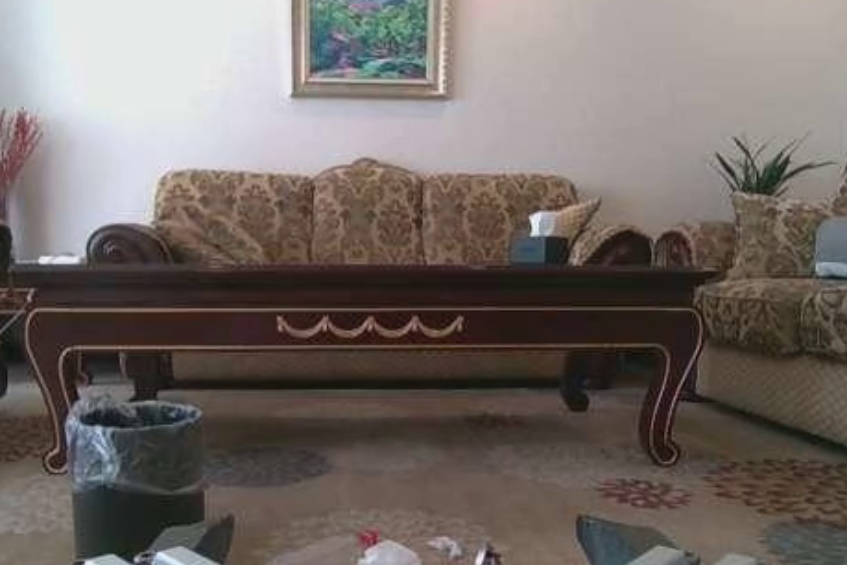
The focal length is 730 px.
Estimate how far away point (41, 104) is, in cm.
360.8
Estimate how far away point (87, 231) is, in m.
3.67
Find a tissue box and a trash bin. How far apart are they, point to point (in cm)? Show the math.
Tissue box: pixel (530, 248), depth ≈ 207.1 cm
Trash bin: pixel (135, 455), depth ≈ 110.1 cm
Offset across the image ≈ 94.0 cm
Depth offset = 207.1 - 110.1 = 97.0 cm
Straight-line distance = √(offset across the image² + depth offset²) = √(94.0² + 97.0²) = 135.1 cm
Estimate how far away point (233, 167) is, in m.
3.70
